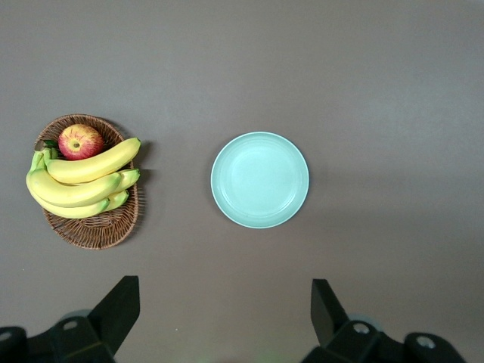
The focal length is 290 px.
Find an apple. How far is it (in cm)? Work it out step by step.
Location: (79, 141)
Endpoints: (75, 124), (85, 158)
Span in pixels = √((85 − 75)² + (158 − 124)²) = 35 px
Physical span ≈ 6.5 cm
Depth = focal length × physical span / span in pixels = 290 × 6.5 / 35 = 53.9 cm
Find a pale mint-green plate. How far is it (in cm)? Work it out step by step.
Location: (259, 170)
Endpoints: (211, 179), (308, 179)
Span in pixels = 308 − 211 = 97 px
Physical span ≈ 19.8 cm
Depth = focal length × physical span / span in pixels = 290 × 19.8 / 97 = 59.2 cm
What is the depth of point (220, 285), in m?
0.659
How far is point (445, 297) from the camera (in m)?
0.651
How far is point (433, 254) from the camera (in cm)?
63.8
